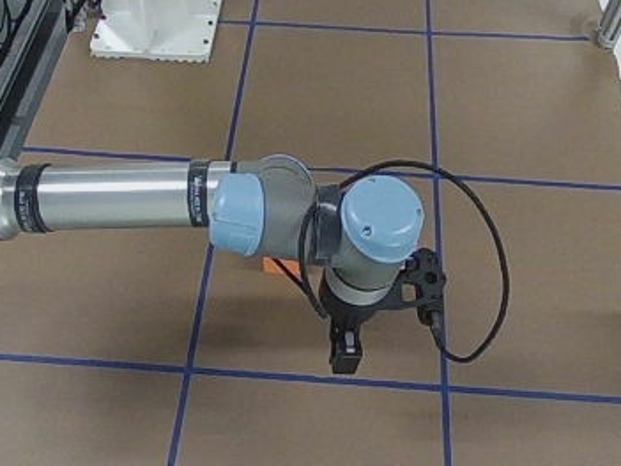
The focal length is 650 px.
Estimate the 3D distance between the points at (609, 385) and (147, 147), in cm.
90.6
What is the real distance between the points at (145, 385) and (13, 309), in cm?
27.0
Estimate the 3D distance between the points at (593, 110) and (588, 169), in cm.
15.3
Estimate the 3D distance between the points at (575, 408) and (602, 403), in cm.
4.3
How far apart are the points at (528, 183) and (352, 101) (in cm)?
38.2
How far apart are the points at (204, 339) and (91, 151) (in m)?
0.457
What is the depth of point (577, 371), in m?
1.022
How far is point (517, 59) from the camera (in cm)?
141.7
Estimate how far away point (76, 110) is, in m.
1.322
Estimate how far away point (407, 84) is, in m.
1.371
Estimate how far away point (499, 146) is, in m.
1.279
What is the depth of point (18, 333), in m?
1.052
